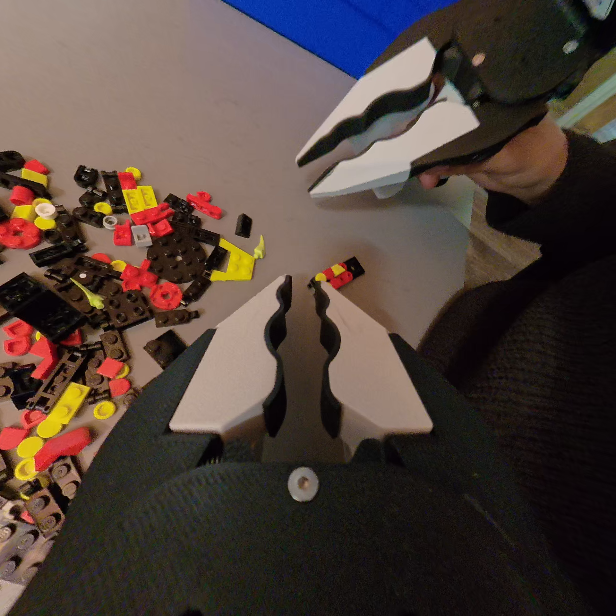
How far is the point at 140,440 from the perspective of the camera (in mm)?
61

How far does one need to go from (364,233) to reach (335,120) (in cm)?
8.9

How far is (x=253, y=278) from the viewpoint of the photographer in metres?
0.174

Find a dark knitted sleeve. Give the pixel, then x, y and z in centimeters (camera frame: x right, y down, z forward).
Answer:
(533, 366), at (13.6, 3.5, 15.6)

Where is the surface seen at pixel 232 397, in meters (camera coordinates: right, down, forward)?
(-0.021, 0.025, 0.071)

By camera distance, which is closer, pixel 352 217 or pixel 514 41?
pixel 514 41

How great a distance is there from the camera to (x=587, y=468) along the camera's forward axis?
120 millimetres

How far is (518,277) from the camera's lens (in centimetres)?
30.8

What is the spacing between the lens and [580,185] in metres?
0.207

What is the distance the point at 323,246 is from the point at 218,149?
0.354 ft

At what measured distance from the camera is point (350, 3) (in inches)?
9.60

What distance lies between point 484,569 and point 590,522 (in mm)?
131

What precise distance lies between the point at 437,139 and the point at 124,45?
0.238 m

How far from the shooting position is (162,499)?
0.157ft

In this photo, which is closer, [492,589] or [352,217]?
[492,589]

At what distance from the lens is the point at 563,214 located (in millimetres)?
223

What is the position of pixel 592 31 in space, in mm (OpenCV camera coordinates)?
(147, -143, 133)
